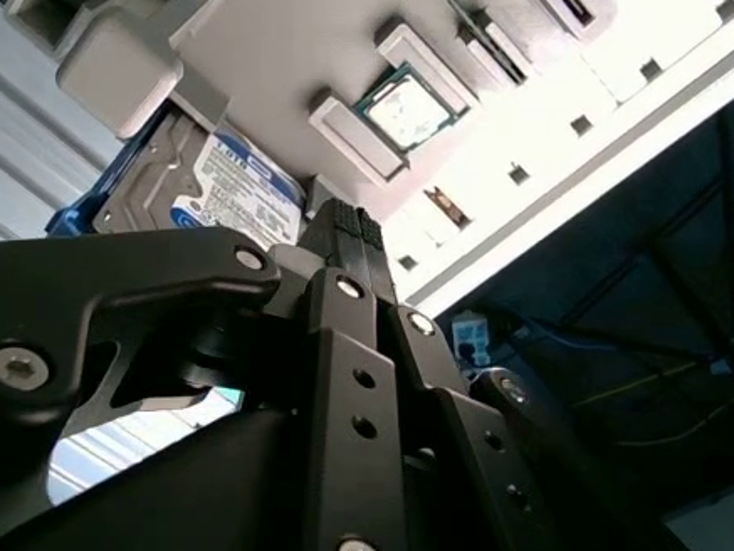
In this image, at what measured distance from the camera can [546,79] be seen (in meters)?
0.342

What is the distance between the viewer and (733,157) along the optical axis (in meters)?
1.216

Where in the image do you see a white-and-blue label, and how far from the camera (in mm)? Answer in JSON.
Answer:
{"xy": [246, 188], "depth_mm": 304}

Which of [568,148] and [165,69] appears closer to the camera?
[165,69]

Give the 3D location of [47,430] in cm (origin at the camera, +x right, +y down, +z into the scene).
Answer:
(-3.4, 1.7, 6.7)

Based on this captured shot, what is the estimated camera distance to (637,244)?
51.30 inches

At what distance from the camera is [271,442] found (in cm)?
8.4

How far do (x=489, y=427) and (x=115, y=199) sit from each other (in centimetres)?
17.0

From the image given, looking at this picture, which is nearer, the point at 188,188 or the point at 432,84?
the point at 188,188

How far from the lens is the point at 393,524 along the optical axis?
7.3cm

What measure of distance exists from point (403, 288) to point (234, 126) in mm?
143

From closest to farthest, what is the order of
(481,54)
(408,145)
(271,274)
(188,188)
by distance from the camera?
(271,274) → (188,188) → (481,54) → (408,145)

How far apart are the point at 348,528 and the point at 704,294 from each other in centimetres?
144.6

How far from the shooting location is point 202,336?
109mm

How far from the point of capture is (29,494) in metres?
0.069

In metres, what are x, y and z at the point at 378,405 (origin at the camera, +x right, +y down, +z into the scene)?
(0.002, 0.018, 0.093)

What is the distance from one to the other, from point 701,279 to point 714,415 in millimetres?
381

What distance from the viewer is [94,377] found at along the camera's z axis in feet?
0.306
